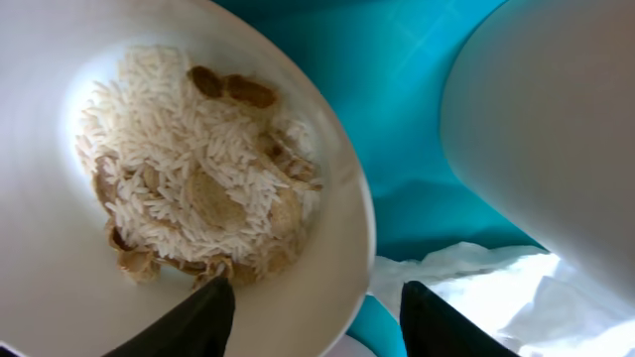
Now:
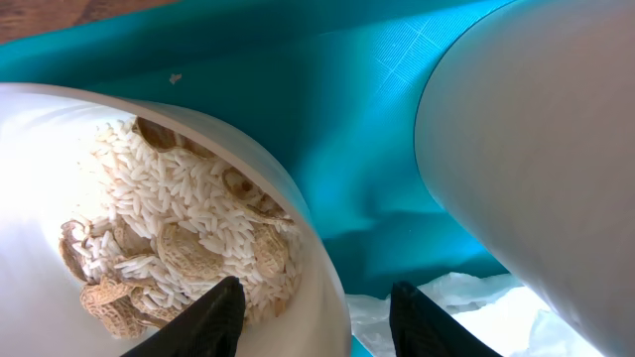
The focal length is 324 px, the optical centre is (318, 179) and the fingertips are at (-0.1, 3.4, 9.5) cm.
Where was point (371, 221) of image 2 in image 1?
[391, 189]
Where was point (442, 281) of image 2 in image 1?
[453, 249]
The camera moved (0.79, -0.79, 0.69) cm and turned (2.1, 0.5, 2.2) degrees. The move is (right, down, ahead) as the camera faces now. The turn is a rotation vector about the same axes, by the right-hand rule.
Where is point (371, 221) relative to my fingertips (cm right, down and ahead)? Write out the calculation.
Same point in image 1: (391, 189)
Lens distortion: small
Corrected for the turn = (391, 189) rotated by (-2.1, -0.5, -2.2) degrees = (389, 198)
Disparity in y = 198 - 221 = -23 px
Pixels from centre = 198 - 179 = 19 px
Depth = (focal length * move down - pixels from centre * move ahead) / disparity = (324 * (-0.79) - 19 * 0.69) / (-23) = (-255.96 - 13.11) / (-23) = -269.07 / (-23) = 11.7 cm
Right of the camera = (x - centre x) * depth / focal length = (371 - 318) * 11.7 / 324 = 1.9 cm
Down from the camera = (y - centre y) * depth / focal length = (221 - 179) * 11.7 / 324 = 1.5 cm
From the fingertips = (right, down, depth) - fingertips = (1.9, 1.5, 11.7) - (-0.1, 3.4, 9.5) = (2.0, -1.9, 2.2) cm
Between the fingers? no
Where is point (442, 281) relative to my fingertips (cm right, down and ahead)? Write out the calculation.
Same point in image 1: (453, 249)
Lens distortion: small
Corrected for the turn = (453, 249) rotated by (-2.1, -0.5, -2.2) degrees = (454, 256)
Disparity in y = 256 - 281 = -25 px
Pixels from centre = 256 - 179 = 77 px
Depth = (focal length * move down - pixels from centre * move ahead) / disparity = (324 * (-0.79) - 77 * 0.69) / (-25) = (-255.96 - 53.13) / (-25) = -309.09 / (-25) = 12.4 cm
Right of the camera = (x - centre x) * depth / focal length = (442 - 318) * 12.4 / 324 = 4.7 cm
Down from the camera = (y - centre y) * depth / focal length = (281 - 179) * 12.4 / 324 = 3.9 cm
From the fingertips = (right, down, depth) - fingertips = (4.7, 3.9, 12.4) - (-0.1, 3.4, 9.5) = (4.8, 0.5, 2.9) cm
Between the fingers? no
